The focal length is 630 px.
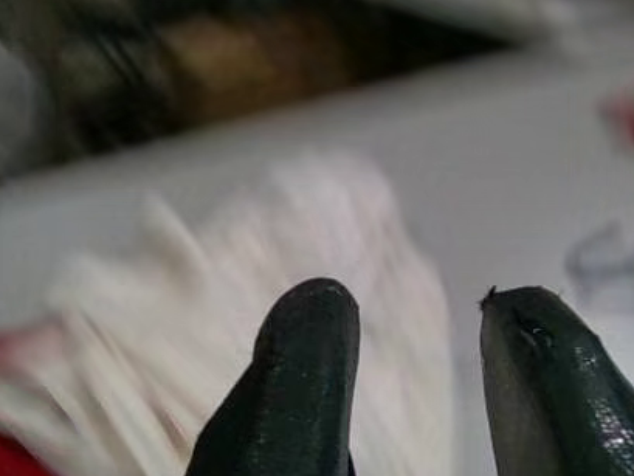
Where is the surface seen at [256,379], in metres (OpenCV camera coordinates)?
(-0.007, 0.016, 0.072)

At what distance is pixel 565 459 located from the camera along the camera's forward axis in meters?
0.061

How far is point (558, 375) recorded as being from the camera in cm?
6.9

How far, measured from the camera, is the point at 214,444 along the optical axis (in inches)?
2.59

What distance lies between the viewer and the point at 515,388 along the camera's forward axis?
0.076m

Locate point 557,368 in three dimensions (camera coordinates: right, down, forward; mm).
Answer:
(27, 15, 70)

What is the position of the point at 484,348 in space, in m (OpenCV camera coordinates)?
(0.027, 0.017, 0.098)

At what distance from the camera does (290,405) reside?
67mm

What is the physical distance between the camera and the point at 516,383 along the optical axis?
75 millimetres

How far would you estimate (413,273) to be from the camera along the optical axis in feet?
1.546

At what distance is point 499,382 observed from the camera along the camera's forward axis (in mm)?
87

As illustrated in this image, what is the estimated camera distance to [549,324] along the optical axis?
0.253ft
